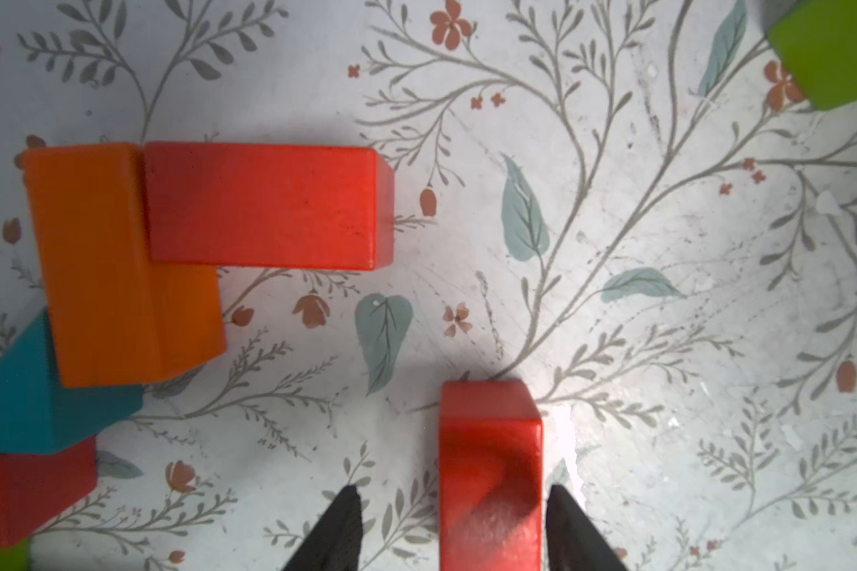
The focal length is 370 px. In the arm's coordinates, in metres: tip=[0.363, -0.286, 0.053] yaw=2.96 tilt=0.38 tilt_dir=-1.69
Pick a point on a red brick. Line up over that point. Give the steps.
Red brick: pixel (488, 480)
Where the gripper would land: (451, 490)
Gap right in the picture ≈ 0.010 m
Gap up in the picture ≈ 0.003 m
Picture right, in the arm's axes = (cos(yaw), sin(yaw)) = (cos(2.96), sin(2.96)) = (-0.984, 0.181)
Picture up, in the arm's axes = (-sin(yaw), cos(yaw)) = (-0.181, -0.984)
Move = gap right · picture right + gap up · picture up = 0.010 · (-0.984, 0.181) + 0.003 · (-0.181, -0.984) = (-0.010, -0.001) m
Goal = tip + move = (0.363, -0.286) + (-0.010, -0.001) = (0.353, -0.287) m
Distance to move = √((-0.010)² + (-0.001)²) = 0.010 m
Already lined up (within 0.02 m)? 0.010 < 0.02, so yes
